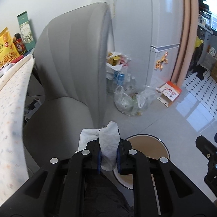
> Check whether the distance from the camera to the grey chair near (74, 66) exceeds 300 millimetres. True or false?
True.
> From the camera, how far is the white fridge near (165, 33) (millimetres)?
It's 504 millimetres away.
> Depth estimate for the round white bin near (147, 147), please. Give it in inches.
The depth is 18.8 inches.
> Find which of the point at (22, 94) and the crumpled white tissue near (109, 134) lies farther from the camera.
The farther one is the point at (22, 94).
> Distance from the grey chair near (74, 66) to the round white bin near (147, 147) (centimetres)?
Close to 51.8 centimetres.
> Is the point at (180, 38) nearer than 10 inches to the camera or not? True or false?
False.
